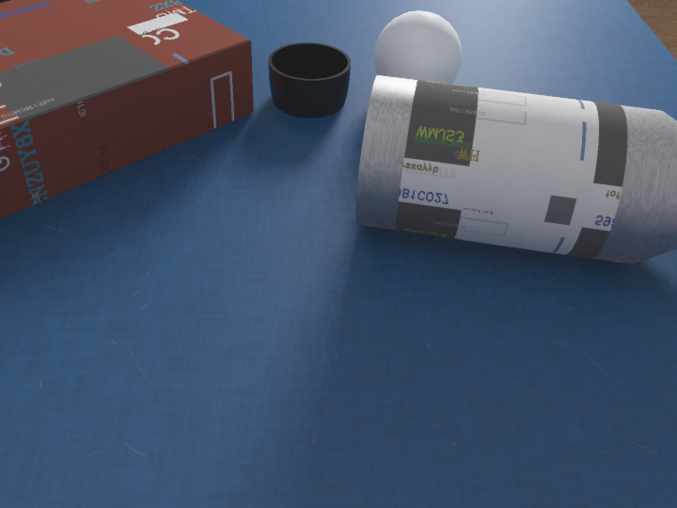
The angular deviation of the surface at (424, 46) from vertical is 39 deg.
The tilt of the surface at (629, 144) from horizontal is 27 deg.
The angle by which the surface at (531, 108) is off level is 6 deg.
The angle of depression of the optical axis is 41 deg.
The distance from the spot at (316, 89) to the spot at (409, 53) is 5 centimeters.
